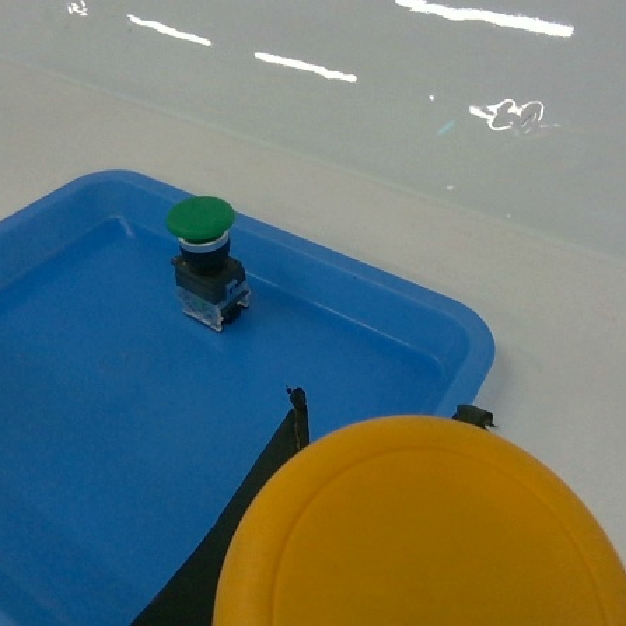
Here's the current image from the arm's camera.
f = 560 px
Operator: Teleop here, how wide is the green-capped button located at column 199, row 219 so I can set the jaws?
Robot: 3.7 cm.
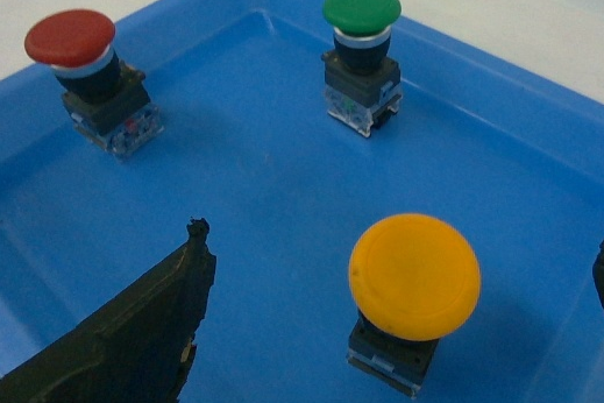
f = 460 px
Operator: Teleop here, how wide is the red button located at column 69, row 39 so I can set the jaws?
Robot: 3.8 cm.
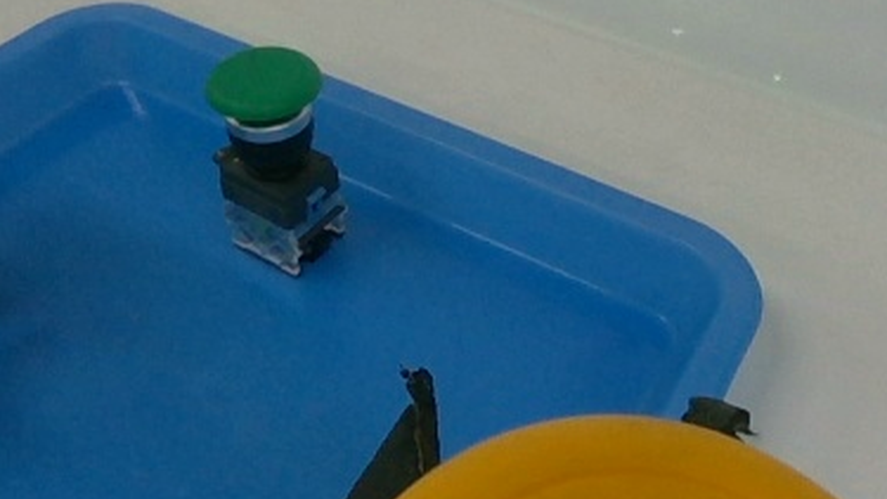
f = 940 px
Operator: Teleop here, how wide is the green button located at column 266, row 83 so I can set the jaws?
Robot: 3.7 cm.
